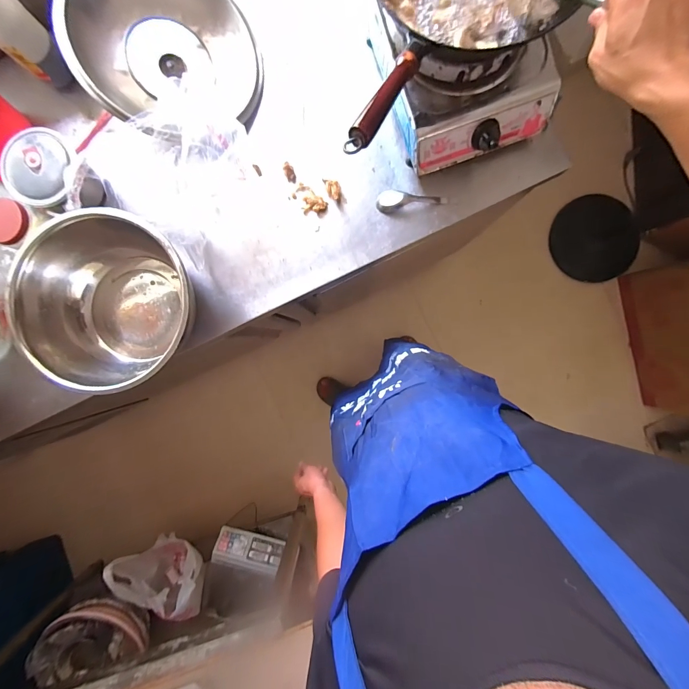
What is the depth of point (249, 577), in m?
1.215
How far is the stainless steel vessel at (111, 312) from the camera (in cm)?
64.9
